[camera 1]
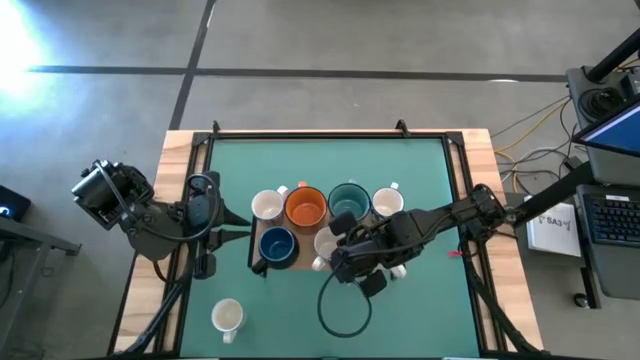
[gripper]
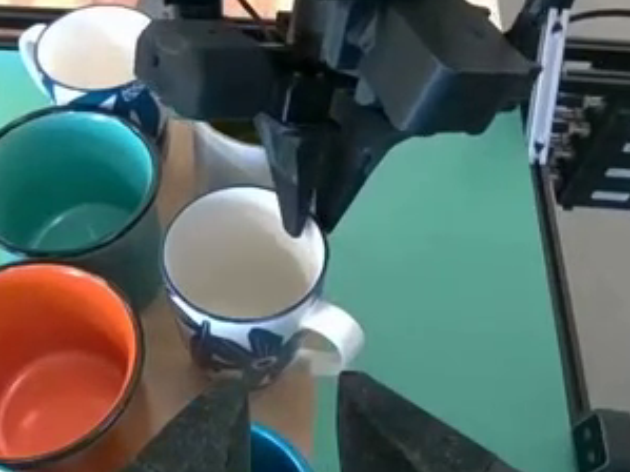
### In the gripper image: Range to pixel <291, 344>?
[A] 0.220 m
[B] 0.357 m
B

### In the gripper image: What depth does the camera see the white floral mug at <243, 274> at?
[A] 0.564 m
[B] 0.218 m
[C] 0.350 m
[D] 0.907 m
C

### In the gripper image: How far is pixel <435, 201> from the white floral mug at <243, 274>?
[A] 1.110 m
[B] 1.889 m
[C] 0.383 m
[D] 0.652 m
C

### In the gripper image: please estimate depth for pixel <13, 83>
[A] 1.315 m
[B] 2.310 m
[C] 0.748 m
C

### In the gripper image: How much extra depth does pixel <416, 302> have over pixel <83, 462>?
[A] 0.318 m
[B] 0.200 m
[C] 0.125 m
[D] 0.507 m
A

